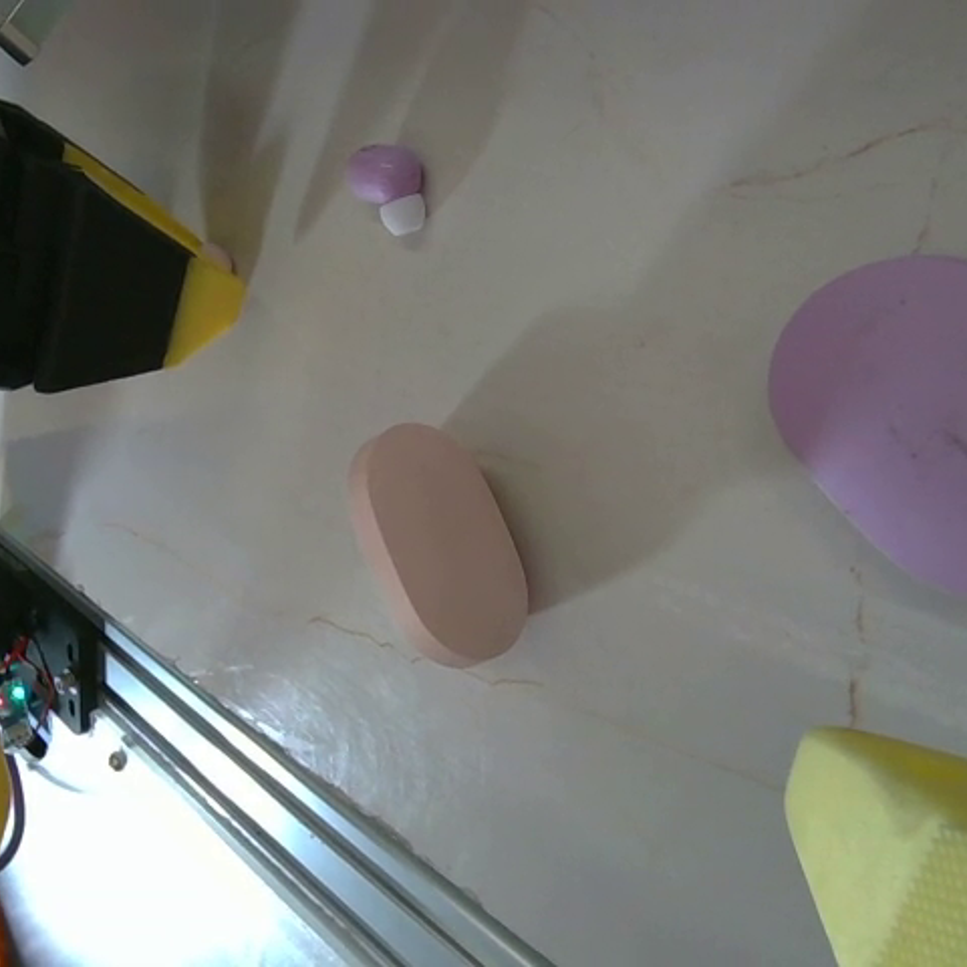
Question: Next: overall length of the pink charging case @ x=440, y=540. Answer in cm. Digits only.
Answer: 5.9

Question: Not the pixel distance, the real one: how far is the purple case @ x=915, y=424 from the pink charging case @ x=440, y=540, in cm? Digits only.
Answer: 9.5

